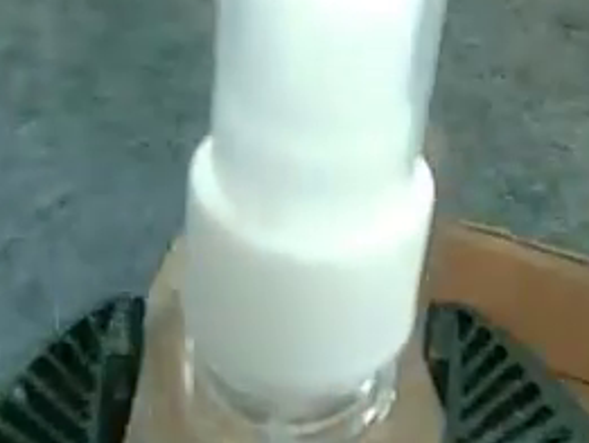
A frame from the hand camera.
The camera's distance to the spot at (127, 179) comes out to 25.3 centimeters.
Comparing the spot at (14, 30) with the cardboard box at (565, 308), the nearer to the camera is the cardboard box at (565, 308).
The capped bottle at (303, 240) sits 8.7 centimeters from the camera.
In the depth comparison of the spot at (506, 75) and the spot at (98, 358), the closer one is the spot at (98, 358).
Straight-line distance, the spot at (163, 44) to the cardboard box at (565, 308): 13.2 centimeters.
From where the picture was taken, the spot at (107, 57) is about 27.2 centimeters away.
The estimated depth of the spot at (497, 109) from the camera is 26.5 centimeters.
